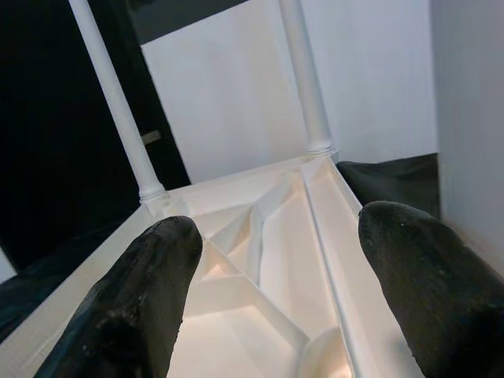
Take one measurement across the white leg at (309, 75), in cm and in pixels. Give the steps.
True span ≈ 3.4 cm
Edge pixels: (296, 78), (317, 74)
Apparent span = √((317 − 296)² + (78 − 74)²) = 21 px
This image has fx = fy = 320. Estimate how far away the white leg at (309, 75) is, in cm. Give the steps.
Distance = focal length × true span / apparent span = 320 × 3.4 / 21 = 51.8 cm
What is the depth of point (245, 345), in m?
0.23
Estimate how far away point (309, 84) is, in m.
0.52
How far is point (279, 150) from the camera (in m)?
0.59
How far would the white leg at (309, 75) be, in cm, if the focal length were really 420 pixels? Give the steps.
Distance = focal length × true span / apparent span = 420 × 3.4 / 21 = 68.0 cm
